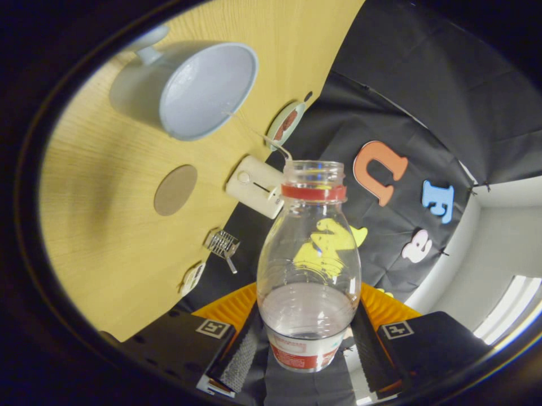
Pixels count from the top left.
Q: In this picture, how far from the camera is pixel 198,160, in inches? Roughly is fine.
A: About 12 inches from the camera.
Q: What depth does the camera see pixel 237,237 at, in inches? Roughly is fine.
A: Depth: 33 inches.
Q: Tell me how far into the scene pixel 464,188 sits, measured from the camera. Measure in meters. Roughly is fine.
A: Maybe 0.82 meters.
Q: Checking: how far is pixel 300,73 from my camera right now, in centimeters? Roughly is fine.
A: I'd estimate 39 centimeters.
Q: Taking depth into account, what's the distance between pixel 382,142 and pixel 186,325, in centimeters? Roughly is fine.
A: I get 107 centimeters.
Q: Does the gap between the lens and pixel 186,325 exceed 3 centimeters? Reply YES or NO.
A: YES
